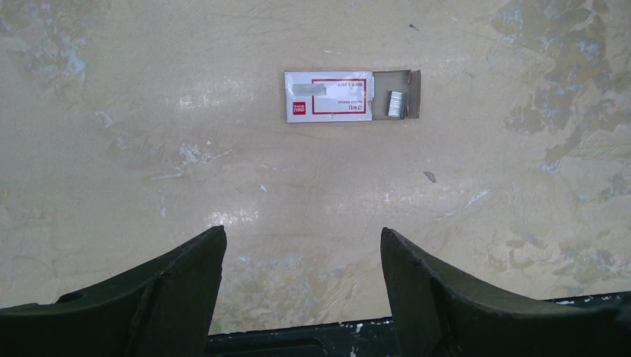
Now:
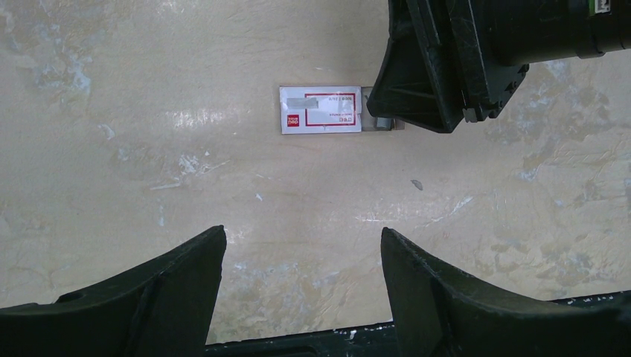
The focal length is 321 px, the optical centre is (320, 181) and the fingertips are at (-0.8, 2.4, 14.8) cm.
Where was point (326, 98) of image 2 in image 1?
[334, 84]
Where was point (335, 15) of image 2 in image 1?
out of view
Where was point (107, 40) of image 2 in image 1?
[101, 20]
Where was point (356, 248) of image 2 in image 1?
[364, 241]
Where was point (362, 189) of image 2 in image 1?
[372, 180]
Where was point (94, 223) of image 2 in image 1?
[95, 213]
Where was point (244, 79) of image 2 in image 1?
[247, 63]
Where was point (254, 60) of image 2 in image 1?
[258, 42]
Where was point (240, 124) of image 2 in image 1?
[243, 111]
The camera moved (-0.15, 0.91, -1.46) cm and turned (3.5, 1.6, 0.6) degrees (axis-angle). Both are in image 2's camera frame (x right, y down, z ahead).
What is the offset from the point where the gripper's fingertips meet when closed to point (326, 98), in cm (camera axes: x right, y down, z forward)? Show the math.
In image 1: (334, 84)
Lens distortion: small
Corrected for the turn = (334, 84) rotated by (-3.5, -1.6, -0.6) degrees = (324, 105)
Parallax in y = 105 − 98 = 7 px, too small to triangulate
Estimated depth ≈ 26.7 cm
Right of the camera = (x − centre x) × depth / focal length = (326 − 320) × 26.7 / 321 = 0.5 cm
Down from the camera = (y − centre y) × depth / focal length = (98 − 181) × 26.7 / 321 = -6.9 cm
From the fingertips = (right, down, depth) − fingertips = (0.5, -6.9, 26.7) − (-0.8, 2.4, 14.8) = (1.3, -9.3, 11.9) cm
Would closing now pinch that exact spot? no
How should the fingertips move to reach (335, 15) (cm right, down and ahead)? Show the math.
In image 1: out of view, so can't triangulate
Estimated depth ≈ 26.7 cm
Right of the camera = (x − centre x) × depth / focal length = (335 − 320) × 26.7 / 321 = 1.2 cm
Down from the camera = (y − centre y) × depth / focal length = (15 − 181) × 26.7 / 321 = -13.8 cm
From the fingertips = (right, down, depth) − fingertips = (1.2, -13.8, 26.7) − (-0.8, 2.4, 14.8) = (2.0, -16.2, 11.9) cm
Would closing now pinch that exact spot? no
